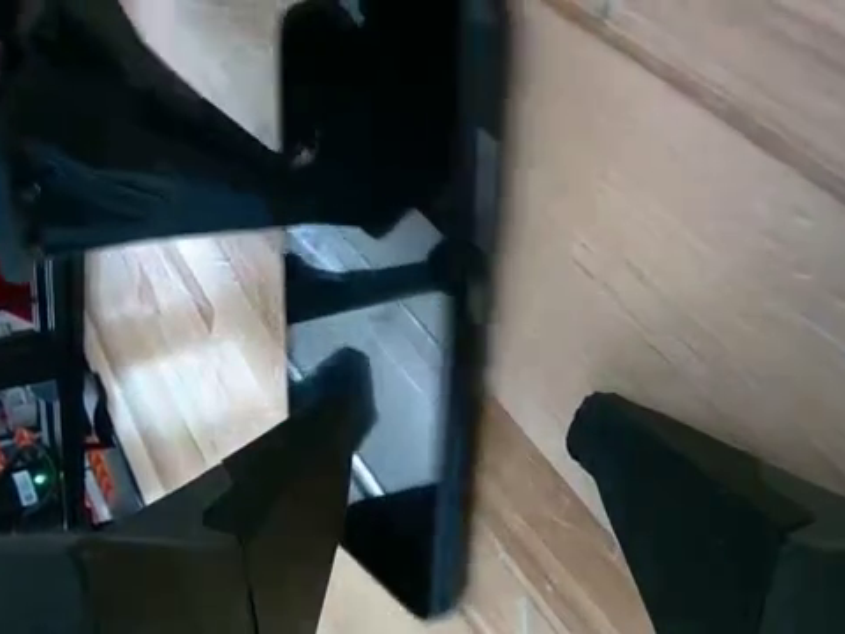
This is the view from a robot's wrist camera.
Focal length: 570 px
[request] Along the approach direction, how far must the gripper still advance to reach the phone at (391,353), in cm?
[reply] 2.7 cm
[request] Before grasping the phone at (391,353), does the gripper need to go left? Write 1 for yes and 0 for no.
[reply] 1
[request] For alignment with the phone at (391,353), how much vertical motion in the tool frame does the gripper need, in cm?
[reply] 0.1 cm up
